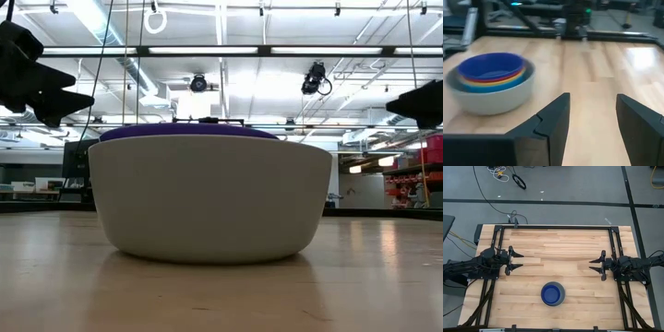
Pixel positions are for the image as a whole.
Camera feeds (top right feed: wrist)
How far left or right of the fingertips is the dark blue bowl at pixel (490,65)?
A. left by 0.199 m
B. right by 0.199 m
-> A
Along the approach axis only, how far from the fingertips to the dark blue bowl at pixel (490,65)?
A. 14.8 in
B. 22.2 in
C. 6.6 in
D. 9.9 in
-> D
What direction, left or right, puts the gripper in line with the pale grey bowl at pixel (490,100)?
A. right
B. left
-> B
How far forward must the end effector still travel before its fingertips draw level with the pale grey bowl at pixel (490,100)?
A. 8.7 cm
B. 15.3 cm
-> B
